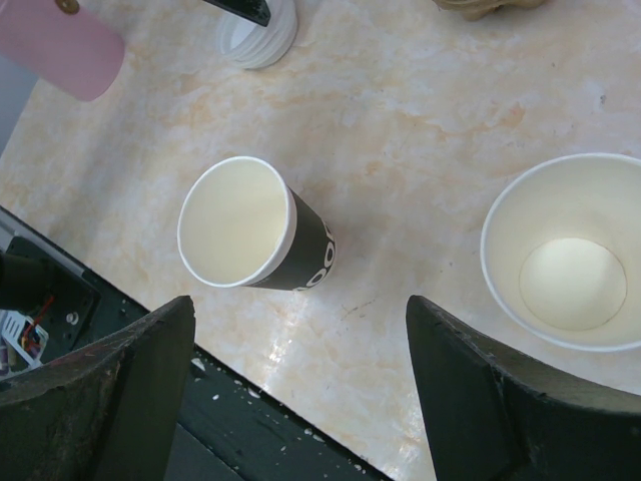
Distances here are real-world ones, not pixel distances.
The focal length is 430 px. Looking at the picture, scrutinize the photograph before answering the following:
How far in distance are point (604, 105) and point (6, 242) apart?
691 millimetres

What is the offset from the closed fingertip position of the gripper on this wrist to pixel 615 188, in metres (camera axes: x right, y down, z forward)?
(0.151, -0.047, 0.064)

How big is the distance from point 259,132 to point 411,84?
15.3 centimetres

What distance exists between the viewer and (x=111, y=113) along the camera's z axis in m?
0.549

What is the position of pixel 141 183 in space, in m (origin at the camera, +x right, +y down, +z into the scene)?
(-0.205, -0.065, 0.491)

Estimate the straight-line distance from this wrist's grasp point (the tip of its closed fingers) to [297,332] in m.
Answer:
0.221

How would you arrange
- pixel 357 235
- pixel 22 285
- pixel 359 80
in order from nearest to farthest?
1. pixel 357 235
2. pixel 359 80
3. pixel 22 285

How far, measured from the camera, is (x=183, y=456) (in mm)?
374

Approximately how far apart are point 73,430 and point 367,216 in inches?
12.00

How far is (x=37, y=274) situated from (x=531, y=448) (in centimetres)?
55.0

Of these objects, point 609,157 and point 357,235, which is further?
point 357,235

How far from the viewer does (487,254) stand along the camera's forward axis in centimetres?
21.2

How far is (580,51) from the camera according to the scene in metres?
0.318

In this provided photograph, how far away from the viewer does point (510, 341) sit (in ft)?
0.962

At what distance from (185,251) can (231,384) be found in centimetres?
14.6

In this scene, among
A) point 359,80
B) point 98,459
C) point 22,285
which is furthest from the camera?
point 22,285

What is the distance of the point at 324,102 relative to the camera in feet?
1.334

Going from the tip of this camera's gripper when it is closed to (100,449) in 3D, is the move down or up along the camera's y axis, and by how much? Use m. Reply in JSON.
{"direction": "down", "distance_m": 0.018}

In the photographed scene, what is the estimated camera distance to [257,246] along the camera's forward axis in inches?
14.49

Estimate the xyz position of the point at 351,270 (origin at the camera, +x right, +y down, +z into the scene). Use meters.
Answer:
(0.025, 0.024, 0.355)

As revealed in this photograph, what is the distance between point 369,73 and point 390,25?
4.9 cm

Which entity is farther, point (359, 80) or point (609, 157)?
point (359, 80)

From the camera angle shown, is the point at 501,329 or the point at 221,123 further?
the point at 221,123

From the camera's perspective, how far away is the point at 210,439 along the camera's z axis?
0.370m

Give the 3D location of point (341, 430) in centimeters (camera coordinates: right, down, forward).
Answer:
(1.5, 14.4, 32.7)

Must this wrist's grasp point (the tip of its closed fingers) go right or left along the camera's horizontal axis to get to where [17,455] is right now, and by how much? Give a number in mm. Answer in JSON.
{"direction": "left", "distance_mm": 34}

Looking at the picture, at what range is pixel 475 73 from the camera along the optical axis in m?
0.348
